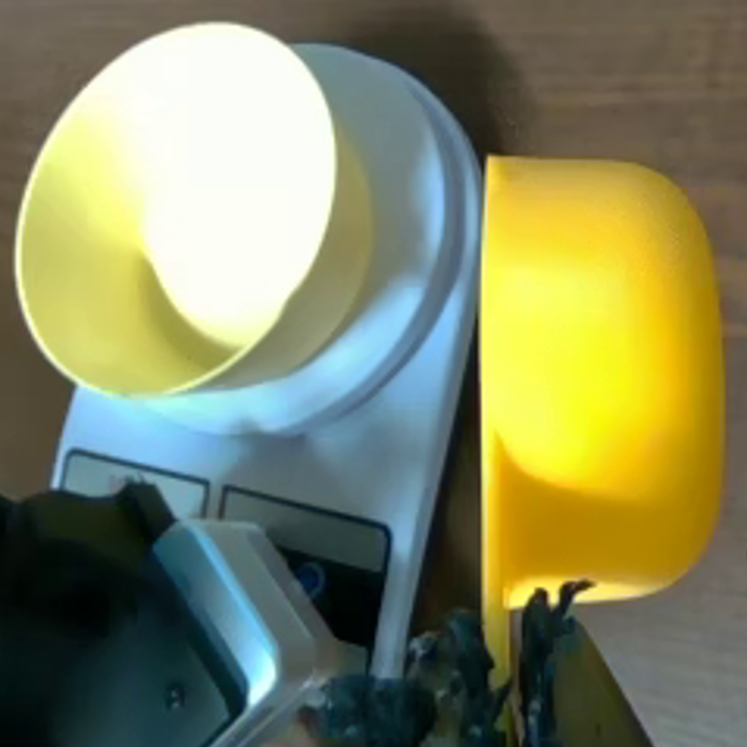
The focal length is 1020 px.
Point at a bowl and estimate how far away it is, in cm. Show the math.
Position in the image: (182, 210)
Opposite edges: (166, 31), (213, 384)
Size in the image = sqrt((213 - 166)**2 + (384 - 31)**2) = 356 px
Actual size ~ 11.3 cm
Distance from the camera = focal length * actual size / size in the image = 1020 * 11.3 / 356 = 32.4 cm
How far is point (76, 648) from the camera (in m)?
0.205
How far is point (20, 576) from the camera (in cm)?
20.9
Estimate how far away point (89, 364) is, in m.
0.311
